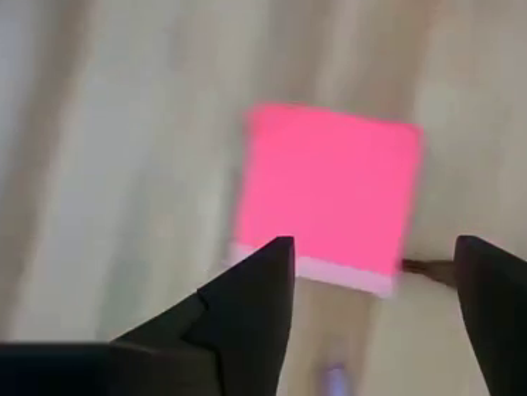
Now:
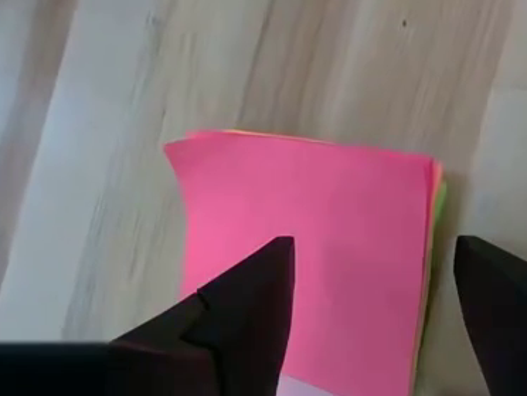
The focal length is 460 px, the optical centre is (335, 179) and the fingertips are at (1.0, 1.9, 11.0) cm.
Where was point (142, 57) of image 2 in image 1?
[168, 58]
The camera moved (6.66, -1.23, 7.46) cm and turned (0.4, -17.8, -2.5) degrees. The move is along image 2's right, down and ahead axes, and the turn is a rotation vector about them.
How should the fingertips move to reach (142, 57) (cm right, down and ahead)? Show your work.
Match in image 1: (168, 58)
Lens distortion: small
With the camera's turn undone = (168, 58) rotated by (-0.4, 17.8, 2.5) degrees = (323, 65)
Shift in x = 323 − 142 = 181 px
Pixels from centre = 323 − 335 = -12 px
Depth = (focal length × move right − pixels from centre × move ahead) ÷ shift = (460 × 6.66 − (-12) × 7.46) ÷ 181 = (3063.6 − (-89.52)) ÷ 181 = 3153.12 ÷ 181 = 17.4 cm
Right of the camera = (x − centre x) × depth ÷ focal length = (142 − 335) × 17.4 ÷ 460 = -7.3 cm
Down from the camera = (y − centre y) × depth ÷ focal length = (57 − 179) × 17.4 ÷ 460 = -4.6 cm
Offset = (right, down, depth) − fingertips = (-7.3, -4.6, 17.4) − (1.0, 1.9, 11.0) = (-8.3, -6.5, 6.4) cm
Would closing now pinch that exact spot? no
